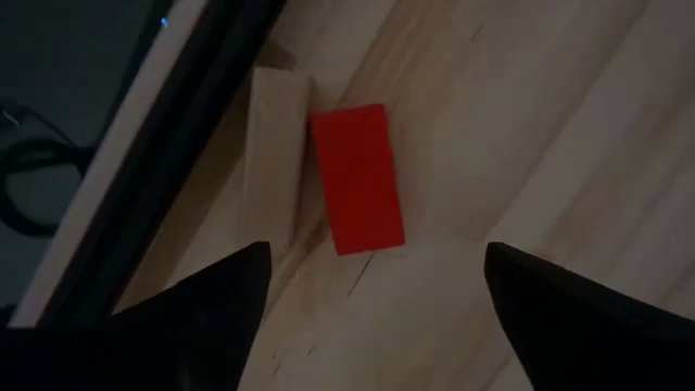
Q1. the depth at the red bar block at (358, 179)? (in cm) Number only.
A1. 14.5

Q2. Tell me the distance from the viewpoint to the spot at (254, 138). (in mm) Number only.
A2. 146

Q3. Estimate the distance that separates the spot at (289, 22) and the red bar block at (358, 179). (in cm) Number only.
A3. 7.5

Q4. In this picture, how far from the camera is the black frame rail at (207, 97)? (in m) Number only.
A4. 0.143

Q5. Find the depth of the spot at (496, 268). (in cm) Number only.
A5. 10.1

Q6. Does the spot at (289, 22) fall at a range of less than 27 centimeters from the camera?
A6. yes

